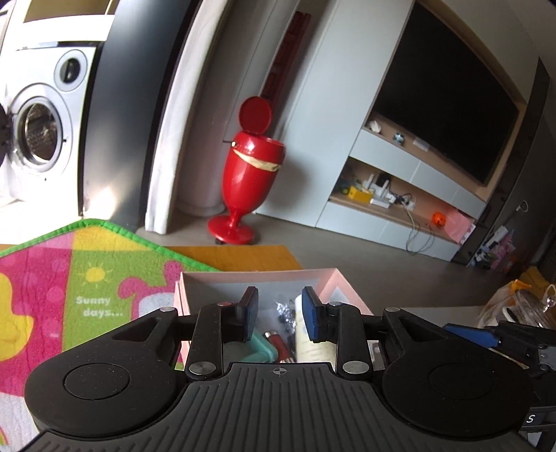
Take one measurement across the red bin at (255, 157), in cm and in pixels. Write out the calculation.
Actual span: about 23.3 cm
Opposite edges: (225, 165), (274, 178)
Span in pixels = sqrt((274 - 225)^2 + (178 - 165)^2) = 51 px
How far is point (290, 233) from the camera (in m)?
1.65
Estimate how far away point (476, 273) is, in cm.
244.8
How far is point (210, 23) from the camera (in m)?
0.71
